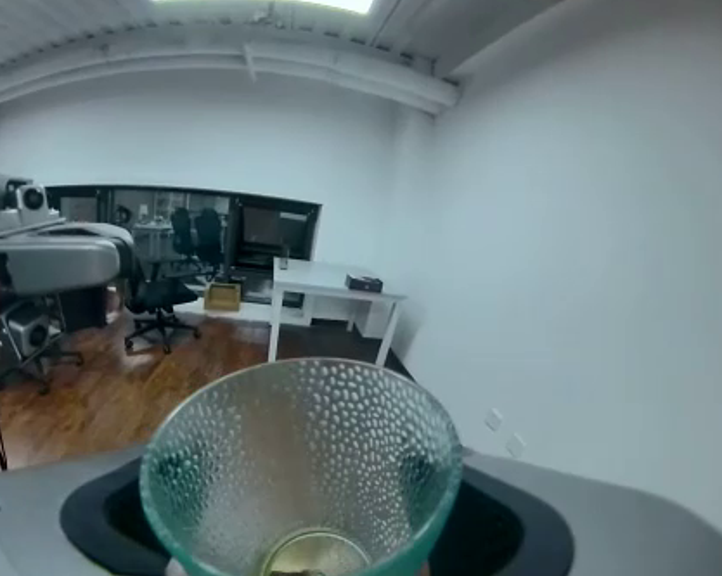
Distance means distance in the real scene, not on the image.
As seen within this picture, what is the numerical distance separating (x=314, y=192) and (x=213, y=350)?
1745 millimetres

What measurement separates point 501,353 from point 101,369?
2594 millimetres

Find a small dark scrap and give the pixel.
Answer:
[293, 573]

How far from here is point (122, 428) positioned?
913 millimetres

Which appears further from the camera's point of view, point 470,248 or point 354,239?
point 354,239

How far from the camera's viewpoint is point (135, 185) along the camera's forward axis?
1.98 m

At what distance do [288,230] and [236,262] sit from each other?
0.71 m

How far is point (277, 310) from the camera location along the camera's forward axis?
1.73 m

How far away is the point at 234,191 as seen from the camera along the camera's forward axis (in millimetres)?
2285

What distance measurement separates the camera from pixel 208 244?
258.9 centimetres

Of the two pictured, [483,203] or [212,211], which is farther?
[212,211]

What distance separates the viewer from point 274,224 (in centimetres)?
279.3

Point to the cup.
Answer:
(305, 473)

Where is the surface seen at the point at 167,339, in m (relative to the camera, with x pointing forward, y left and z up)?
(1.747, 1.583, -0.414)

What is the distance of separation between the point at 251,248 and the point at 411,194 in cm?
180.0

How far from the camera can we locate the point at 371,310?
257.5 cm

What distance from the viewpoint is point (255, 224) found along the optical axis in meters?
2.74

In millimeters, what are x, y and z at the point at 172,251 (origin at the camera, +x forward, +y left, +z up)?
(2472, 2103, 462)
